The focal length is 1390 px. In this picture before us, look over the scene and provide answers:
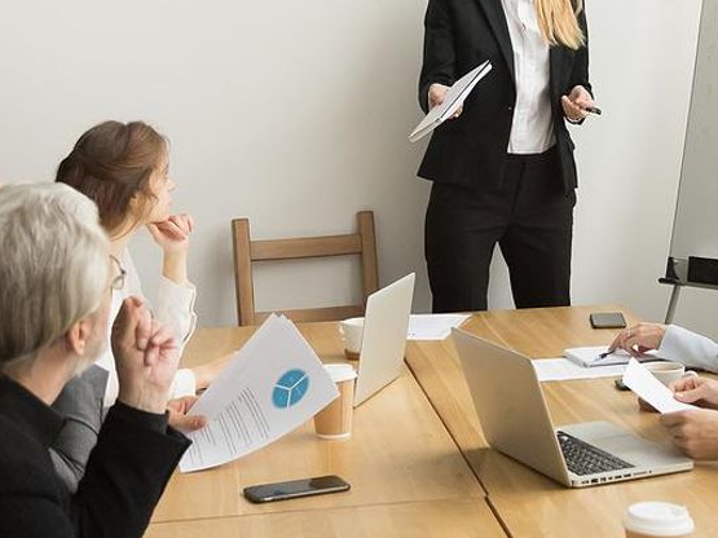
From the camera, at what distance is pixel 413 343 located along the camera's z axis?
321cm

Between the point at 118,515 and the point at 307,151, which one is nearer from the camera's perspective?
the point at 118,515

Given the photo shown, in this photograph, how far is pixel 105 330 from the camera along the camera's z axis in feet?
5.53

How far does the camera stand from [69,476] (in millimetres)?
2141

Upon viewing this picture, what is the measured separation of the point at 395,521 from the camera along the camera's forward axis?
2093mm

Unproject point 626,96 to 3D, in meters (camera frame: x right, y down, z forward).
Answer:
(0.92, -0.60, 4.75)

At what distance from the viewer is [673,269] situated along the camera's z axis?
4.47 m

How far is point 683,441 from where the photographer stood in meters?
2.28

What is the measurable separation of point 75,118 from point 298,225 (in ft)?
2.64

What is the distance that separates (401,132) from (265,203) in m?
0.52

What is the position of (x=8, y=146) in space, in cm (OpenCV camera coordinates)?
(-112, -39, 449)

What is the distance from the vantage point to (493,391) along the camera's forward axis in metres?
2.30

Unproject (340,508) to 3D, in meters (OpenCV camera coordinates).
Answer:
(-0.03, 0.37, 2.16)

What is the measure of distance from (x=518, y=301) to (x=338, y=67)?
0.98 metres

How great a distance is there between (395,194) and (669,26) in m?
1.11

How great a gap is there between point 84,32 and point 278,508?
105 inches

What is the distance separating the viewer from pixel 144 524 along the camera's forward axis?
1.87 meters

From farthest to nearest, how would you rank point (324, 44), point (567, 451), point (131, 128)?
point (324, 44) > point (131, 128) > point (567, 451)

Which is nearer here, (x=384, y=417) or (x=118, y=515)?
(x=118, y=515)

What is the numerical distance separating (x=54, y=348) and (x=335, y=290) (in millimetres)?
3133

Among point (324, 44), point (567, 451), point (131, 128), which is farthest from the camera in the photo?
point (324, 44)

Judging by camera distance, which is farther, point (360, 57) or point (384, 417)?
point (360, 57)

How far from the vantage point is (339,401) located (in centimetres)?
250
